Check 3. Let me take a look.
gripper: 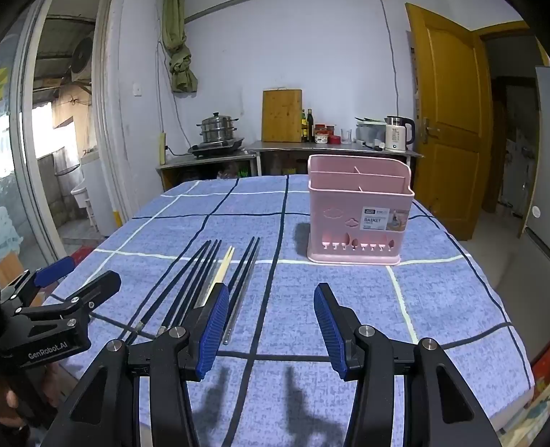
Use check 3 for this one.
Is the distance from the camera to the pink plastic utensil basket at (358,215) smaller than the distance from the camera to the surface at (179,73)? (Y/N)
Y
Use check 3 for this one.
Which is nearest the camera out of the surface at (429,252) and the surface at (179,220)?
the surface at (429,252)
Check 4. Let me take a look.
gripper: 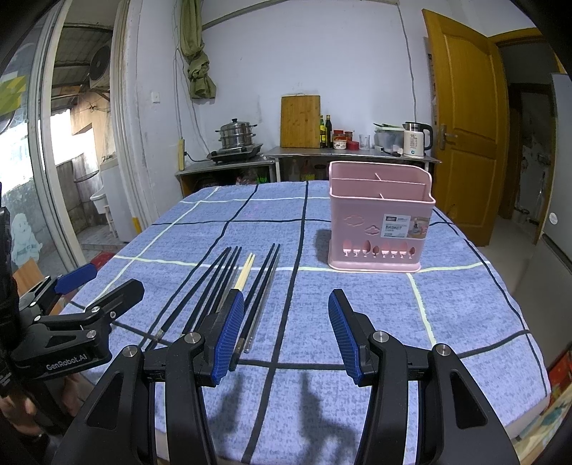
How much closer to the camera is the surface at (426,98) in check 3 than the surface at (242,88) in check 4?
40.6 centimetres
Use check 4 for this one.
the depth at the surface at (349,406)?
approx. 14.0 centimetres
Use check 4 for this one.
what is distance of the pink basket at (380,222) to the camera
approx. 26.8 centimetres
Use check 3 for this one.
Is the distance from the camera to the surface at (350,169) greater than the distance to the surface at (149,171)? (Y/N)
N
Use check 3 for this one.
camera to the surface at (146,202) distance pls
approx. 136.1 centimetres
